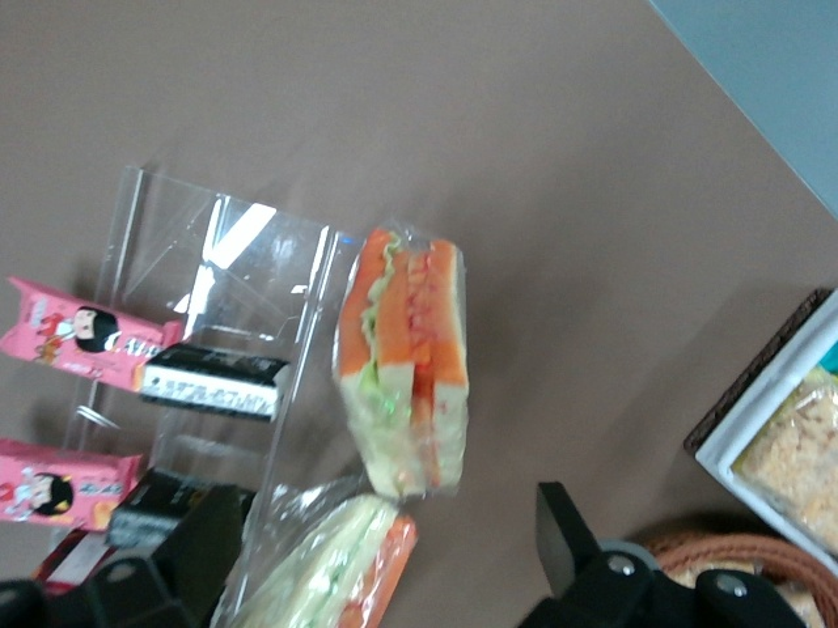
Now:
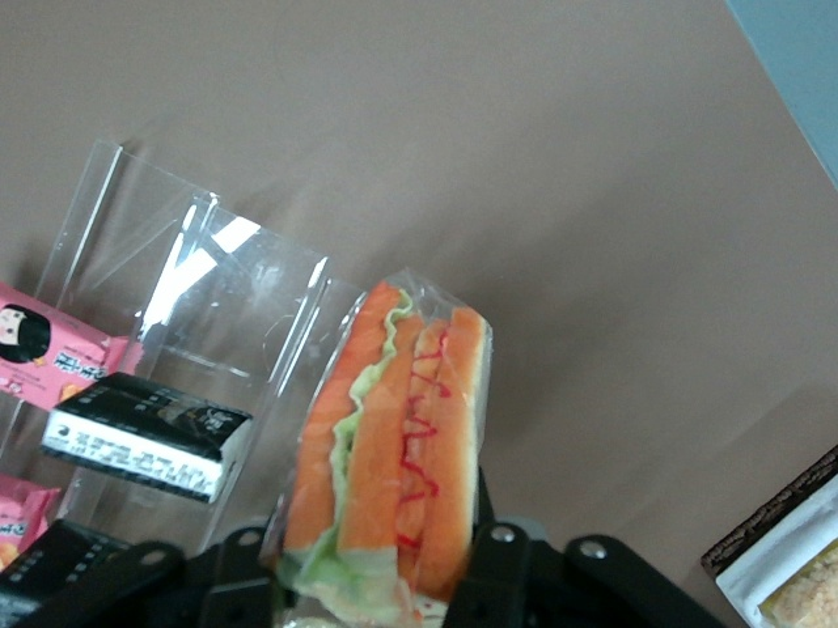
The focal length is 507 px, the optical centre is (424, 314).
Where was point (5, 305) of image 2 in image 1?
[79, 307]
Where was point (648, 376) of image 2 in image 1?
[612, 293]
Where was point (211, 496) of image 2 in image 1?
[271, 416]
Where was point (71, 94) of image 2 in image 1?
[95, 132]
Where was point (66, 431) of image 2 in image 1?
[157, 380]
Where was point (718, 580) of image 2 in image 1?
[697, 455]
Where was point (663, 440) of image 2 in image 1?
[633, 346]
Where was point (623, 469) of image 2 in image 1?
[604, 376]
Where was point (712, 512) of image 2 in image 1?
[686, 402]
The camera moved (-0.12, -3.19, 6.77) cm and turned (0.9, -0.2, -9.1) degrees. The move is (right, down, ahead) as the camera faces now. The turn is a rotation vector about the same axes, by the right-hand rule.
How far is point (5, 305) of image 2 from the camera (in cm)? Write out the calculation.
In image 1: (79, 307)
Lens distortion: small
Without the rotation = (79, 307) rotated by (-0.9, 0.2, 9.1) degrees = (87, 261)
Shift in x = 87 - 5 = 82 px
Pixels from centre = 87 - 424 = -337 px
Depth = (focal length · move right - pixels from centre · move ahead) / shift = (507 · (-0.12) - (-337) · 6.77) / 82 = (-60.84 - (-2281.49)) / 82 = 2220.65 / 82 = 27.1 cm
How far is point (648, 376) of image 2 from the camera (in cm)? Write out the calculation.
In image 1: (612, 293)
Lens distortion: small
Without the rotation = (612, 293) rotated by (-0.9, 0.2, 9.1) degrees = (614, 331)
Shift in y = 331 - 376 = -45 px
Pixels from centre = 331 - 314 = 17 px
Depth = (focal length · move down - pixels from centre · move ahead) / shift = (507 · (-3.19) - 17 · 6.77) / (-45) = (-1617.33 - 115.09) / (-45) = -1732.42 / (-45) = 38.5 cm
